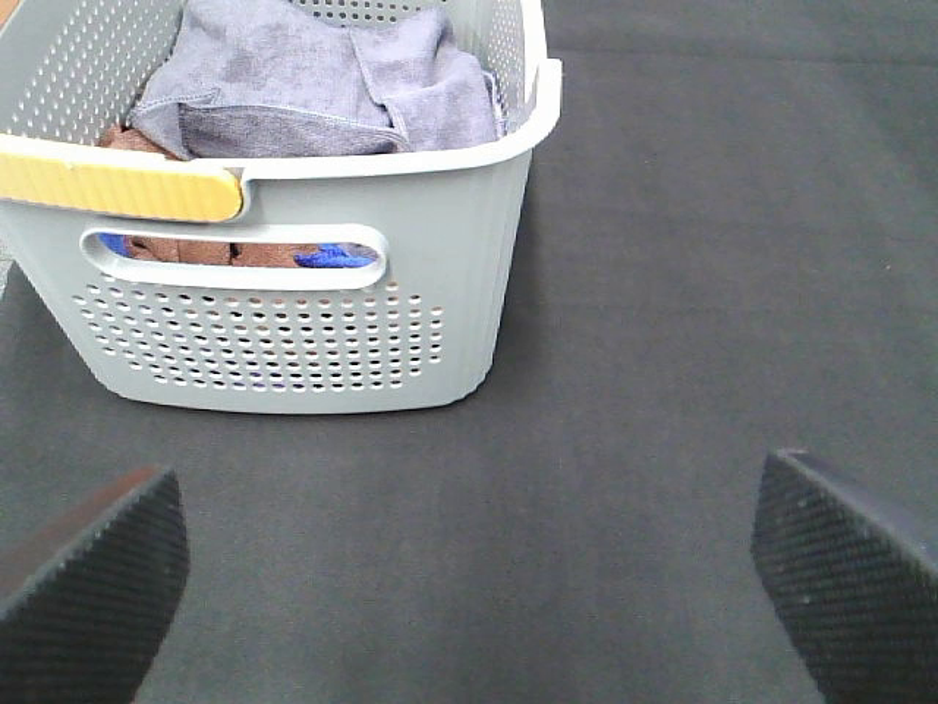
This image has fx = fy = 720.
Q: Which way should the end effector shift to line up with the perforated grey laundry basket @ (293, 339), left or right?
A: Left
Q: sideways + vertical offset from gripper axis to the yellow strip
In centimeters, please.
A: Left: 12.1 centimetres; up: 2.6 centimetres
Q: What's the remaining forward stroke to the perforated grey laundry basket, in centimeters?
A: 22.0 centimetres
Q: How far forward, along the gripper's axis, is the yellow strip from the tips of the jaws, in centimeters?
A: 15.9 centimetres
